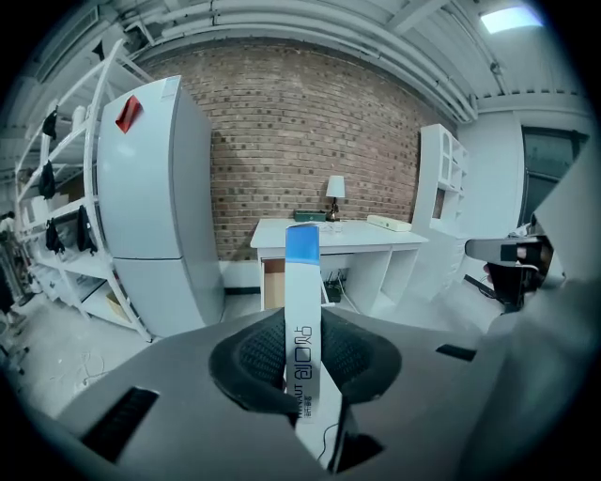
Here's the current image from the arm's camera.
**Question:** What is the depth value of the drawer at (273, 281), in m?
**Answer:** 0.817 meters

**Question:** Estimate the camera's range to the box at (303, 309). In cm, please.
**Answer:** 8.0 centimeters

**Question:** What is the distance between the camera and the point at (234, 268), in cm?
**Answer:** 128.9 centimeters

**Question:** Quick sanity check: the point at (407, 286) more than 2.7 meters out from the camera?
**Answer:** No

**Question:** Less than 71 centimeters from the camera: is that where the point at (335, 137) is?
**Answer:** No

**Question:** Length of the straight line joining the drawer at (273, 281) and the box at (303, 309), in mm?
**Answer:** 784 millimeters

